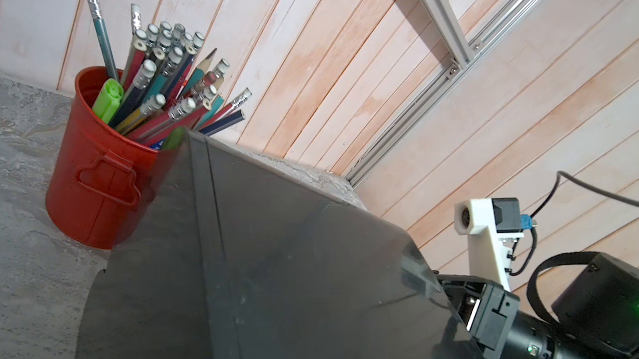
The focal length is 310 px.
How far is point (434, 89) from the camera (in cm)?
73.9
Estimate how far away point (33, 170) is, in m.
0.283
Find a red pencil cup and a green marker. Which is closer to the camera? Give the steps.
Red pencil cup: at (108, 173), depth ~ 22.7 cm
Green marker: at (105, 106), depth ~ 20.0 cm
Depths: 20.0 < 22.7
Answer: green marker
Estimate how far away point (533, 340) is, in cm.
25.3
